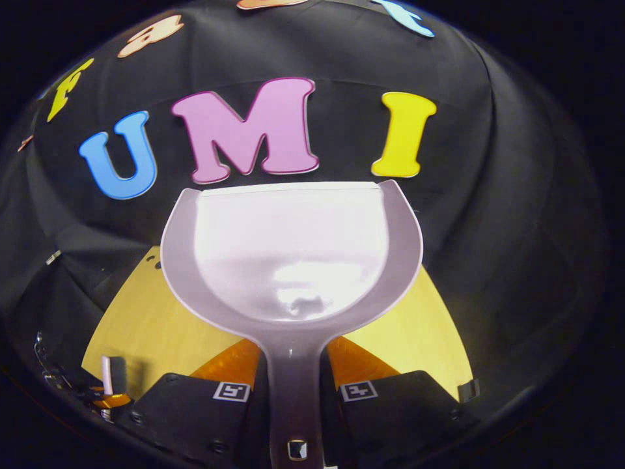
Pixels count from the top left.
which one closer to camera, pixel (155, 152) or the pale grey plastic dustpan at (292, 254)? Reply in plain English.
That's the pale grey plastic dustpan at (292, 254).
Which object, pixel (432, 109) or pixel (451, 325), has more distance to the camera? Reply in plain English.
Pixel (451, 325), by depth.
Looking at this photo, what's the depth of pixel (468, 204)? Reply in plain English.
I'd say 49.3 cm.
